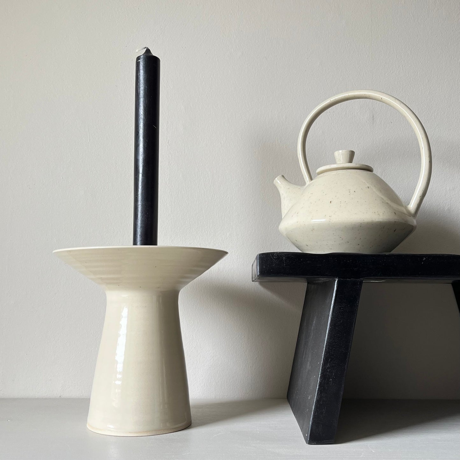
Camera distance of the teapot lid?
0.699 meters
Estimate the distance between the camera and the bench leg at [323, 356].
0.611 meters
What distance is the cream ceramic teapot from the camera at?
0.647 meters
What depth does the camera see the black taper candle at?
0.676 meters
What distance separates the candle holder flared bowl from the camera?
0.642 meters
Work out how far the arched teapot handle is from the camera's viewpoint.
0.720 meters
Compared with point [280, 69], is point [340, 187] closer to the camera? Yes or no?
yes
I want to know how far point [24, 84] is from the camera.
0.827 meters
